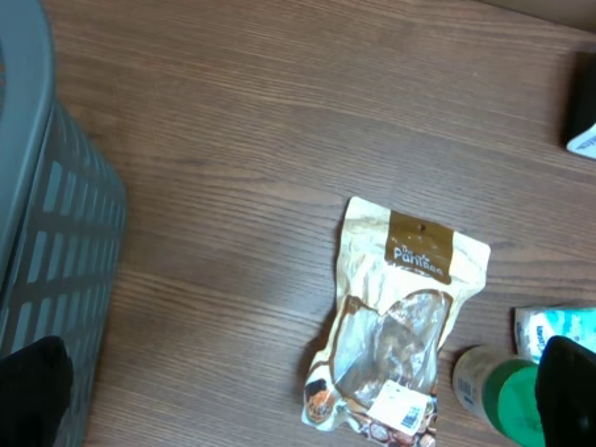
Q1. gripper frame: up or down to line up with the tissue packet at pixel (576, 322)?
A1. down

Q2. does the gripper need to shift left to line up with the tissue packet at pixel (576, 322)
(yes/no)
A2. No.

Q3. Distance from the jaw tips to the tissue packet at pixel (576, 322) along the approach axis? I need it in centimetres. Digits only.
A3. 24.8

